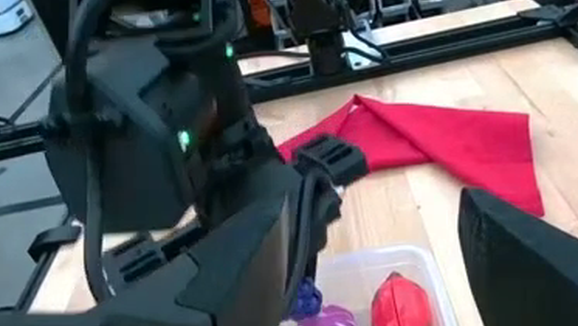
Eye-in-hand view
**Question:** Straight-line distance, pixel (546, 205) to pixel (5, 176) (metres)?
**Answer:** 2.807

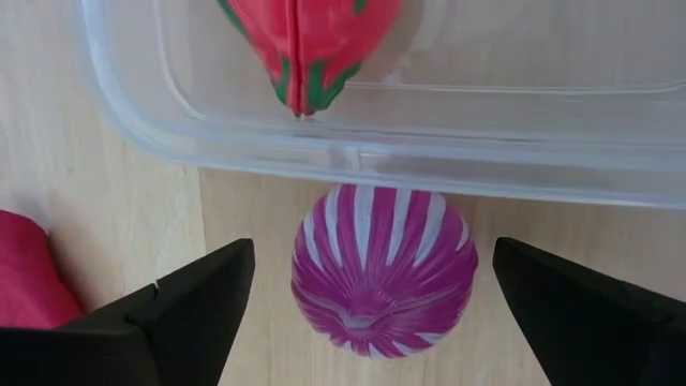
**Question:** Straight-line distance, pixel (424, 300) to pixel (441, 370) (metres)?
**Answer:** 0.066

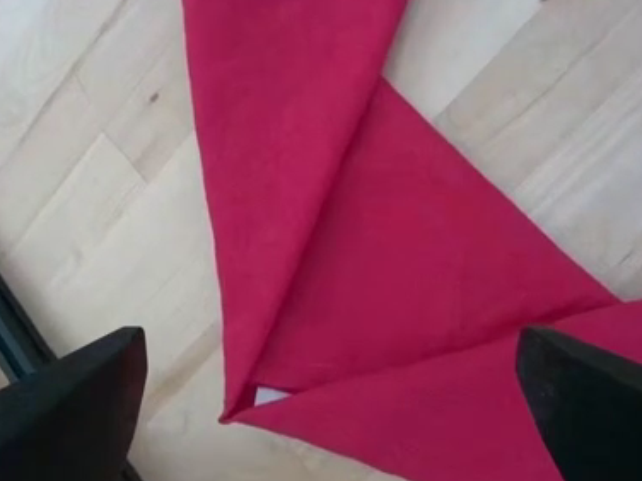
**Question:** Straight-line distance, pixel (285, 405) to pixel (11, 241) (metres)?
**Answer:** 0.211

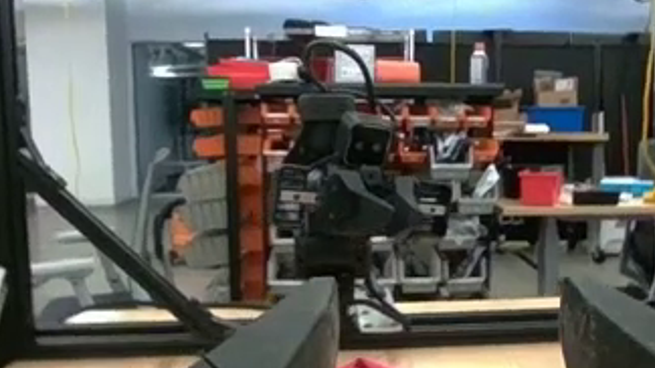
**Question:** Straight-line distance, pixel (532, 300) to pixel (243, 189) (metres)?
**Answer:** 2.078

